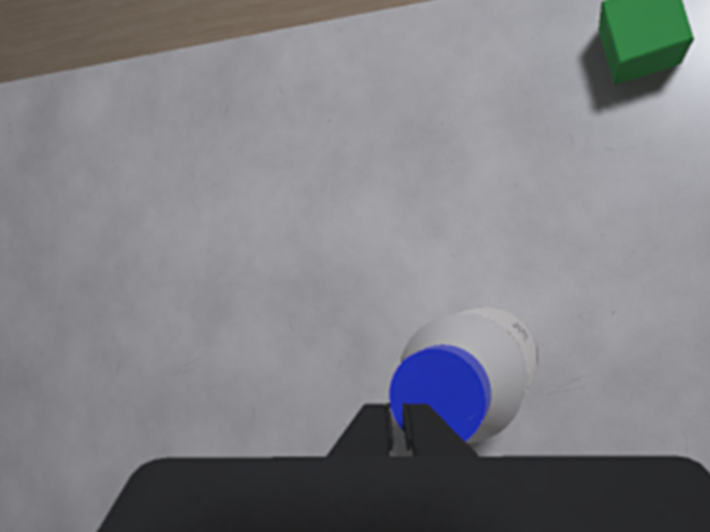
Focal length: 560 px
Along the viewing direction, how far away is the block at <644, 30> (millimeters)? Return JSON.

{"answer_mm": 240}

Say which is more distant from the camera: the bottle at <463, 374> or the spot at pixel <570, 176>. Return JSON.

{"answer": "spot at pixel <570, 176>"}

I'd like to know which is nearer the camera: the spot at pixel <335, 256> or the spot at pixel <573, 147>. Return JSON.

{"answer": "spot at pixel <573, 147>"}

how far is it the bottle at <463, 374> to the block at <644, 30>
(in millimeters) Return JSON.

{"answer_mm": 180}

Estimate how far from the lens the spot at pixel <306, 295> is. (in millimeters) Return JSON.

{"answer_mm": 328}

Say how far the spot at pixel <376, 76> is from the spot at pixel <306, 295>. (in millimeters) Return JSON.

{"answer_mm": 133}

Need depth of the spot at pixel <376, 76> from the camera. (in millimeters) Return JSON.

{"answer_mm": 317}

